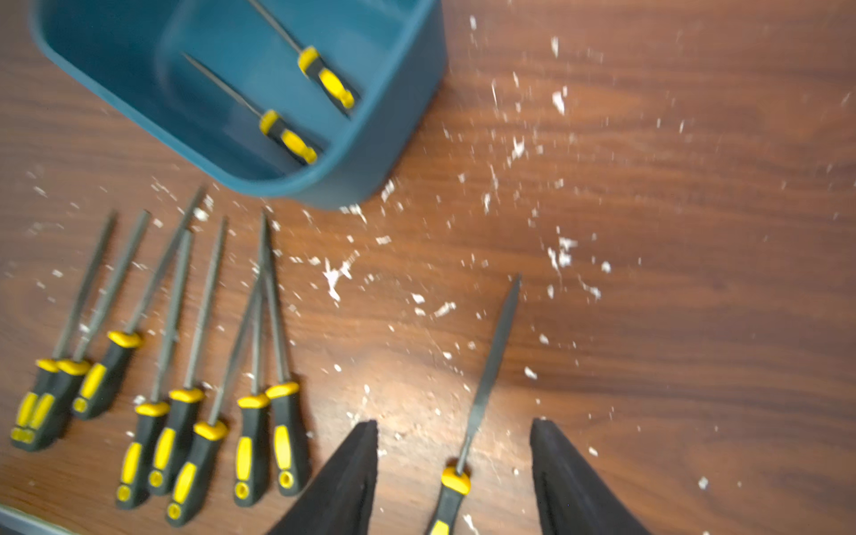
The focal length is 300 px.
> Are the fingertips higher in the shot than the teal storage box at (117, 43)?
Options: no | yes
no
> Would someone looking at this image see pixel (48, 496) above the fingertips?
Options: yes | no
no
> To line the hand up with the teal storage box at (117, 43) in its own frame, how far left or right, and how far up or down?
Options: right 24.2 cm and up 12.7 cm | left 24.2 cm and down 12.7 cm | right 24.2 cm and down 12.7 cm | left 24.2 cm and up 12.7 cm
left 24.2 cm and up 12.7 cm
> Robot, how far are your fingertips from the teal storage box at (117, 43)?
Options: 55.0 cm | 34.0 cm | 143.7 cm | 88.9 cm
34.0 cm
